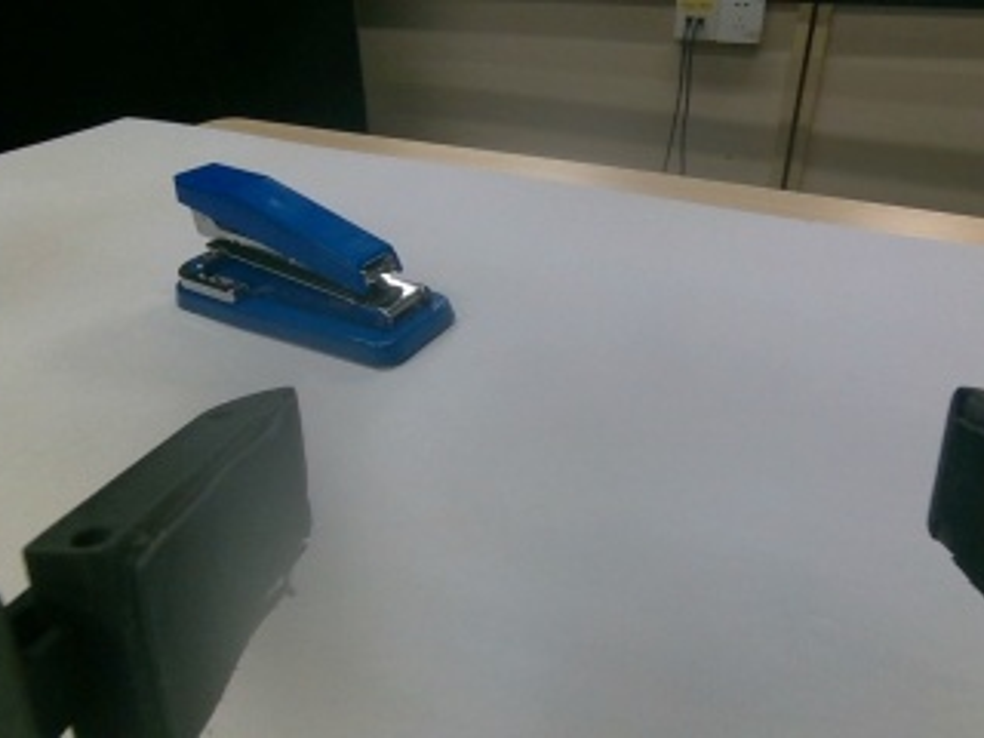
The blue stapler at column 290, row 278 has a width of 2 inches.
